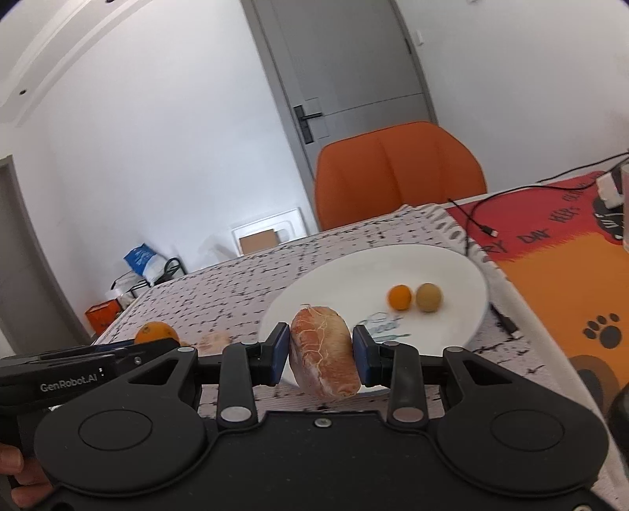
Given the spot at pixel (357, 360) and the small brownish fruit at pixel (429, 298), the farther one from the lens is the small brownish fruit at pixel (429, 298).
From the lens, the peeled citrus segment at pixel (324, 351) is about 117 mm away.
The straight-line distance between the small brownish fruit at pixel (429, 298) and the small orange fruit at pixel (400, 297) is 28 mm.
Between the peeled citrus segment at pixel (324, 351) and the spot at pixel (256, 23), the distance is 1915 mm.
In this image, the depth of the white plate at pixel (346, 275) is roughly 329 mm.
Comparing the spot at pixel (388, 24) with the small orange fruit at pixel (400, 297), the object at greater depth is the spot at pixel (388, 24).
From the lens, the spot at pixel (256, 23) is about 1295 mm away.
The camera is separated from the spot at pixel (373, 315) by 281 mm.
